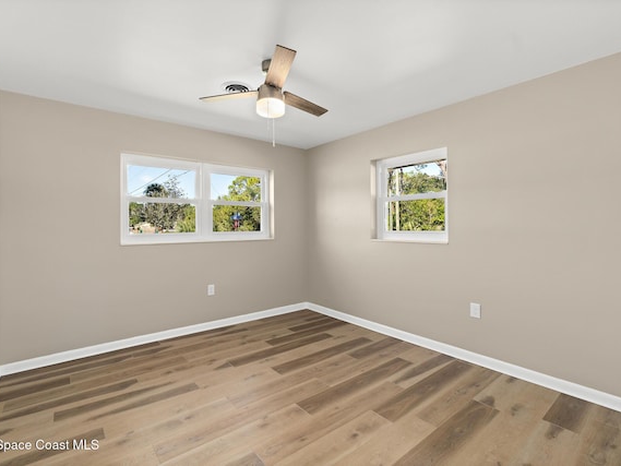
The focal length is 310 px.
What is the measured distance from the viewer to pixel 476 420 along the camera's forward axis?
1.99 metres

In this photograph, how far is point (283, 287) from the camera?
171 inches

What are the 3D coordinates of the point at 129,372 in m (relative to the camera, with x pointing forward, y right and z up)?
(2.56, -1.51, -1.16)

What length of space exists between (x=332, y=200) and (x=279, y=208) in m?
0.73

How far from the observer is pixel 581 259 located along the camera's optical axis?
2282mm

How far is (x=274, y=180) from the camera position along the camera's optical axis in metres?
4.25

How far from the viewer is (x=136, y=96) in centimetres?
267

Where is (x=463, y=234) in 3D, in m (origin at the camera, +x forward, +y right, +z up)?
(2.90, 1.39, -0.01)

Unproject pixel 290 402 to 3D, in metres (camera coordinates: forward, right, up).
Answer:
(2.17, -0.14, -1.17)

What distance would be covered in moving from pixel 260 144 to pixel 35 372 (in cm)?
325

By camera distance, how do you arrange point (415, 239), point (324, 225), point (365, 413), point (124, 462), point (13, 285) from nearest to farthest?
point (124, 462) → point (365, 413) → point (13, 285) → point (415, 239) → point (324, 225)

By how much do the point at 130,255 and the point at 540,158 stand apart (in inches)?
147

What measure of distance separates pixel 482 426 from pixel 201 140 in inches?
142

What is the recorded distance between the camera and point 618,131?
7.00ft

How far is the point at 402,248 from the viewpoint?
11.1 feet

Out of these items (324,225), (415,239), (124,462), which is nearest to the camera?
(124,462)

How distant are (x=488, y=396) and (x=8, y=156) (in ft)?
13.7

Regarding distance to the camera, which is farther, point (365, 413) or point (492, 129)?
point (492, 129)

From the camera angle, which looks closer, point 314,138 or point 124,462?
point 124,462

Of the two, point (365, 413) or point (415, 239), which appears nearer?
point (365, 413)

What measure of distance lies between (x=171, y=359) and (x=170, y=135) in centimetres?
229

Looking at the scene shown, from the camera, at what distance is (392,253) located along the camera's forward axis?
3484 mm

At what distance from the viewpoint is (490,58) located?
2.18 m
